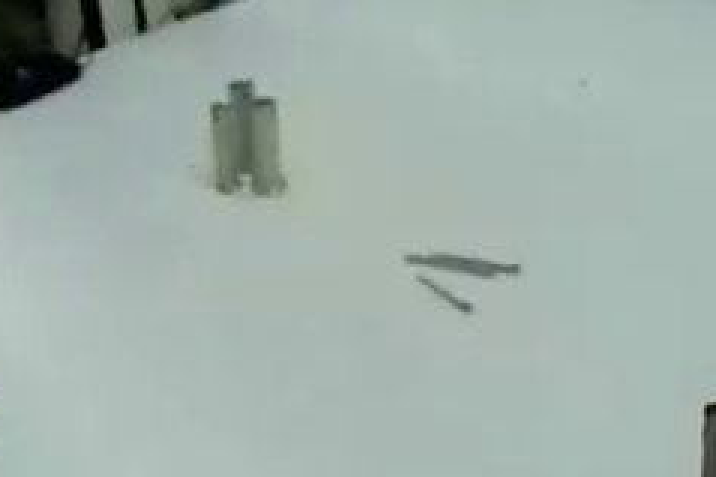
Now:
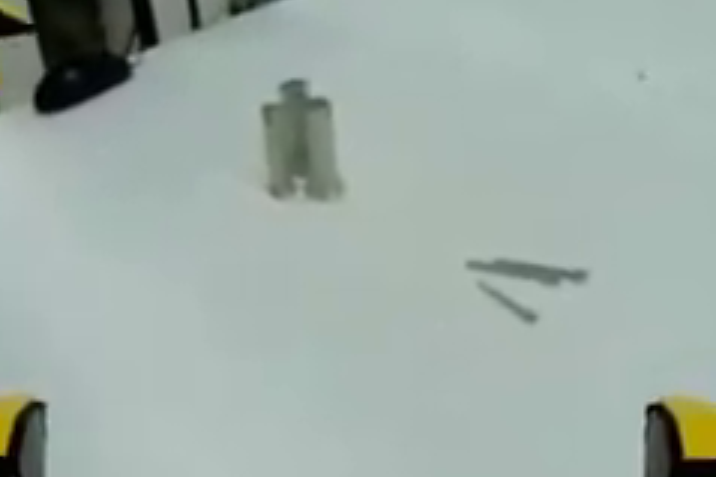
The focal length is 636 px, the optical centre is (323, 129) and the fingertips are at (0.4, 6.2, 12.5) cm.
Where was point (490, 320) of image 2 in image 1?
[429, 313]
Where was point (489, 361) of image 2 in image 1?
[429, 354]
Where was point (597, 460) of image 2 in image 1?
[544, 453]
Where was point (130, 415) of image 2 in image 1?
[78, 402]
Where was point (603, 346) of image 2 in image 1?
[543, 339]
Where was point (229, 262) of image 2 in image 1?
[176, 254]
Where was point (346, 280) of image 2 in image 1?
[290, 272]
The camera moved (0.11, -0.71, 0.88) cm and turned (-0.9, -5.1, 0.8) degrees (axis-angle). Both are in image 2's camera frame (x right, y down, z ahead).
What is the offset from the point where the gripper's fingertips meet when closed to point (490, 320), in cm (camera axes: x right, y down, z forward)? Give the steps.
Match in image 1: (429, 313)
Lens distortion: too large to triangulate
Depth by eye ~ 30.3 cm
Right of the camera ~ 8.4 cm
Down from the camera ~ 9.6 cm
Offset = (right, down, depth) - fingertips = (8.4, 9.6, 30.3) - (0.4, 6.2, 12.5) = (8.0, 3.4, 17.8) cm
Is that point where the fingertips would close? no
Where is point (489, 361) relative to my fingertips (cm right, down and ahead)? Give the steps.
Match in image 1: (429, 354)
Lens distortion: too large to triangulate
Depth by eye ~ 27.8 cm
Right of the camera ~ 7.8 cm
Down from the camera ~ 10.9 cm
Offset = (right, down, depth) - fingertips = (7.8, 10.9, 27.8) - (0.4, 6.2, 12.5) = (7.4, 4.7, 15.3) cm
Is that point where the fingertips would close? no
